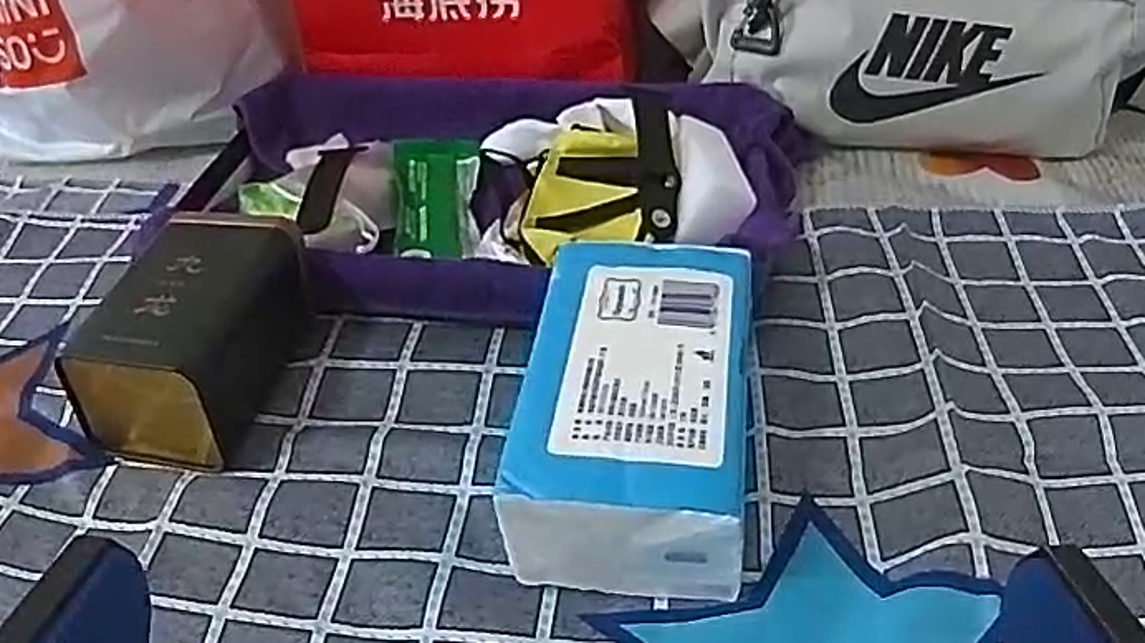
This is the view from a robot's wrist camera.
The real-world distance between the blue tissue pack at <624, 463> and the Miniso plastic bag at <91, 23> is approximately 46 centimetres.
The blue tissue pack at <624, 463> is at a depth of 36 centimetres.
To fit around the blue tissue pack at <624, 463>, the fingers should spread 9 centimetres.
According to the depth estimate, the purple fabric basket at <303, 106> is 69 centimetres from the camera.
